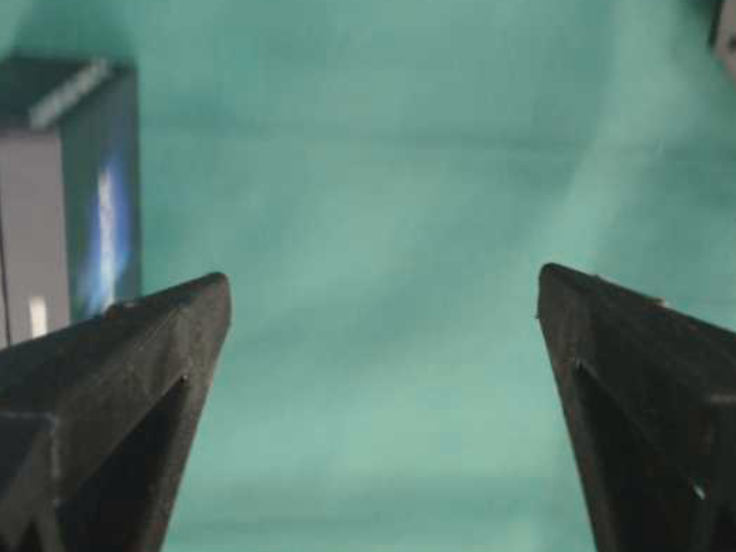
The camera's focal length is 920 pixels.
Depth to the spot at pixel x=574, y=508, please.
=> 452 millimetres
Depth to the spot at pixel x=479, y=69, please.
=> 363 millimetres
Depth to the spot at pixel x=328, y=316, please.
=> 412 millimetres
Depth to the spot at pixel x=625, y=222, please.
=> 387 millimetres
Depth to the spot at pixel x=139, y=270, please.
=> 400 millimetres
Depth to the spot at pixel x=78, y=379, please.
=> 105 millimetres
